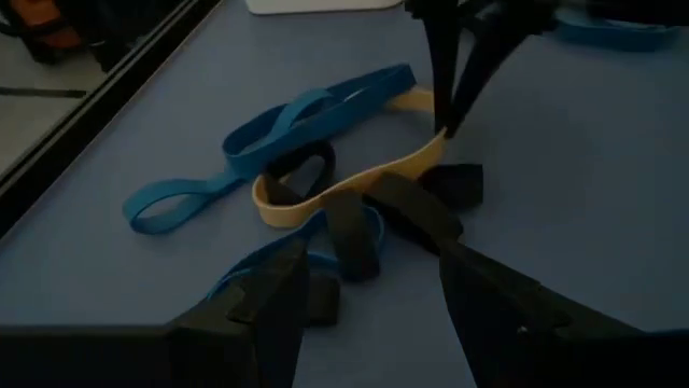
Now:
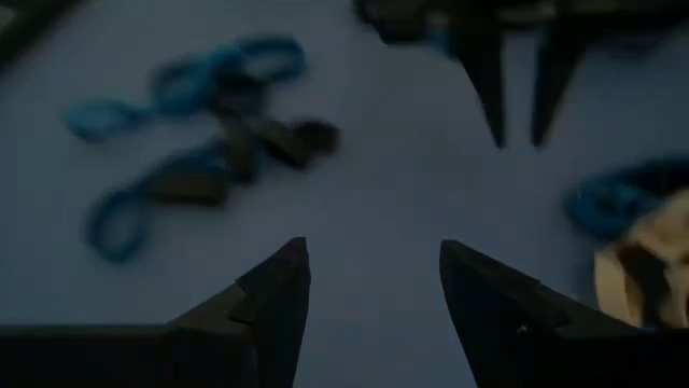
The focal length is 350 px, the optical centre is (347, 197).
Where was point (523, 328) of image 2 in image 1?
on the gripper
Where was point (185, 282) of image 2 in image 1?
out of view
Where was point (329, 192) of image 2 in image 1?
hidden
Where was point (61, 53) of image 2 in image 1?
[132, 136]
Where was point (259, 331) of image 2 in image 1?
on the gripper
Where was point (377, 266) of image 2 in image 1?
out of view
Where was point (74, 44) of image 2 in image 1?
[145, 124]
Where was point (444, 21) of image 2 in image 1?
out of view
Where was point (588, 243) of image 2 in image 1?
out of view
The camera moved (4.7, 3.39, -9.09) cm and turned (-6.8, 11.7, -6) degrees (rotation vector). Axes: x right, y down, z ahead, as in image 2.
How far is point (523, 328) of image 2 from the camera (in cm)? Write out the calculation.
Same point in image 1: it moves with the camera, so can't triangulate
Depth ≈ 6.5 cm
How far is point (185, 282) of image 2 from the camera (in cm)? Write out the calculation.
Same point in image 1: out of view, so can't triangulate
Depth ≈ 23.2 cm
